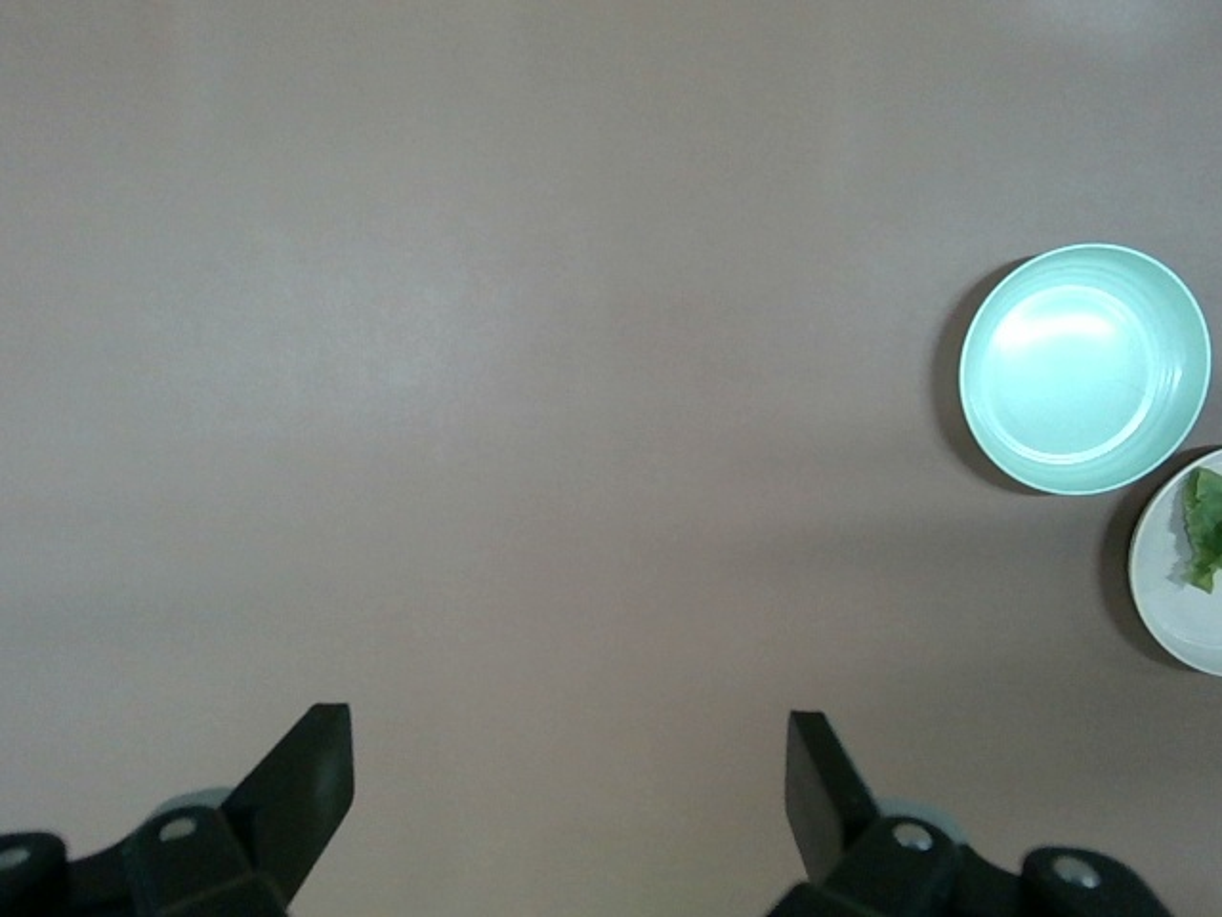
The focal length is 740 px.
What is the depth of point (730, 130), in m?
0.590
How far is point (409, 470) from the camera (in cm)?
62.8
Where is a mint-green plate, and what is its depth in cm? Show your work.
Position in the image: (1083, 367)
Endpoints: (1085, 245), (1085, 493)
Apparent size = 493 − 245 = 248 px
Physical size ≈ 19.8 cm
Depth = focal length × physical size ÷ apparent size = 740 × 19.8 ÷ 248 = 59.1 cm
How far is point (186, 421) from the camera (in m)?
0.626
